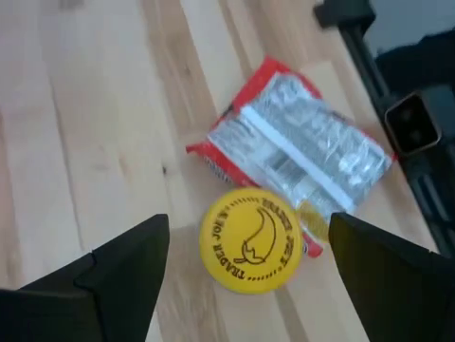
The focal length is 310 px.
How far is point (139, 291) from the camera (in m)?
0.078
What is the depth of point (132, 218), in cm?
24.5
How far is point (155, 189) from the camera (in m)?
0.252
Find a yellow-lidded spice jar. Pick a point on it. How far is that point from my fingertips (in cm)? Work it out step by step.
Where the fingertips would meet: pixel (255, 227), depth ≈ 11.0 cm
Yellow-lidded spice jar: pixel (251, 240), depth ≈ 13.9 cm
Forward = object depth - fingertip depth = 13.9 - 11.0 = 2.9 cm
Right of the fingertips ≈ 0.1 cm
Down from the fingertips ≈ 1.1 cm
Straight-line distance = √(forward² + right² + down²) = √(2.9² + 0.1² + 1.1²) = 3.1 cm
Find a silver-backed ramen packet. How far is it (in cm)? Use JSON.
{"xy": [290, 151], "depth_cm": 22.9}
